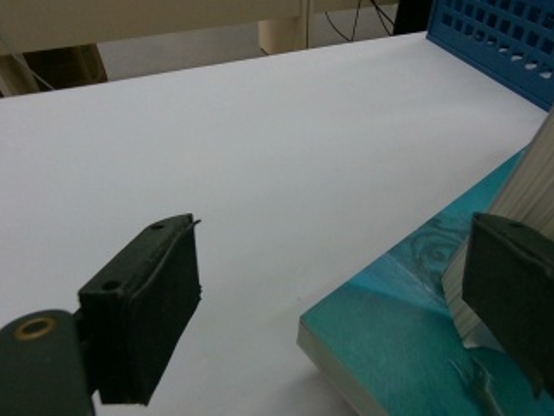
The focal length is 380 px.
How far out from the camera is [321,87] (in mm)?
359

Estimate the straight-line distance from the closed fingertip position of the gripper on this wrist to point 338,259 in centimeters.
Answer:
10.1

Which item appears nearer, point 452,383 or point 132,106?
point 452,383

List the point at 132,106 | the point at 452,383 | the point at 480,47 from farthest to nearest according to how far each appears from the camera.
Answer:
the point at 480,47, the point at 132,106, the point at 452,383

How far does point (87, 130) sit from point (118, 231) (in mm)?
123

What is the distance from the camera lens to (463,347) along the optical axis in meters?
0.123

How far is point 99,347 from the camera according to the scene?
0.068m

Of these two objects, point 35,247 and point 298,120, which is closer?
point 35,247

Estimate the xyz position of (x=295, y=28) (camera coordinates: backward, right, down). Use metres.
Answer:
(-1.614, 0.081, -0.776)

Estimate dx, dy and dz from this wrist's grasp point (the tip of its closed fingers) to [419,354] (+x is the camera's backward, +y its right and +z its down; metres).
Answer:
(-0.010, 0.030, 0.042)

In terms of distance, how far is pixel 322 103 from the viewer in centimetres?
33.6

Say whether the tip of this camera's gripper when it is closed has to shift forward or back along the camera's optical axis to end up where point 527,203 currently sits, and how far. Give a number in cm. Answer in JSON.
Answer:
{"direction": "back", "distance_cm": 2.3}

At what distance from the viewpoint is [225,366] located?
0.168 metres

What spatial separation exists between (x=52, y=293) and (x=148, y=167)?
0.106 metres

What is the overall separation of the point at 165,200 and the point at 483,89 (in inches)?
12.35

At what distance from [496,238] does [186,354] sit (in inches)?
5.59

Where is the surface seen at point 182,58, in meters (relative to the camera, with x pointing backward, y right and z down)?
(-2.010, -0.495, -0.793)

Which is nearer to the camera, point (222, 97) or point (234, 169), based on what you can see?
point (234, 169)

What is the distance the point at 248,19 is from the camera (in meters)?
1.513

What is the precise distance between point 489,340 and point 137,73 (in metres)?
2.053

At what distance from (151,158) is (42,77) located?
5.451 ft

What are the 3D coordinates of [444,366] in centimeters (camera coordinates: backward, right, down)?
(-11.8, 5.5, 5.2)

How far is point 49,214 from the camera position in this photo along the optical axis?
239mm

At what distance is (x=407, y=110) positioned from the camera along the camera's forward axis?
0.326 m

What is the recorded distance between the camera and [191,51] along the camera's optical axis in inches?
81.38

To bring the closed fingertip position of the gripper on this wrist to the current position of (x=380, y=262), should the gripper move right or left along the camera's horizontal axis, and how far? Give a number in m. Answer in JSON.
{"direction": "right", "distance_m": 0.024}

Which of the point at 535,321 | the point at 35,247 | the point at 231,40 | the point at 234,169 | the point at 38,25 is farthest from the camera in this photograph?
the point at 231,40
